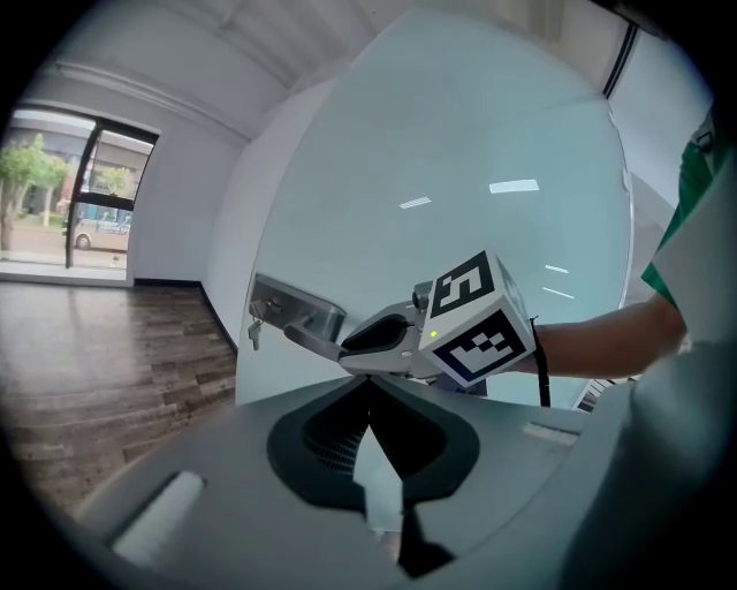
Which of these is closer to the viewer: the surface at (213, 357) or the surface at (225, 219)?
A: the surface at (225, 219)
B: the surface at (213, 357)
B

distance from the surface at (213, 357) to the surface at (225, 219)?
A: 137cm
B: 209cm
A

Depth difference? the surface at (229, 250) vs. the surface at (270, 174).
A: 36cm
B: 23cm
B

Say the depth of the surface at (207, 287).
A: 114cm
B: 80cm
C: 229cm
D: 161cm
D

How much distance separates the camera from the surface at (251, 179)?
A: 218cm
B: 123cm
B

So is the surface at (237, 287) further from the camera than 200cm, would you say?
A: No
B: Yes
A

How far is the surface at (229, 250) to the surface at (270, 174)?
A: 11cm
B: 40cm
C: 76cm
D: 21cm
C

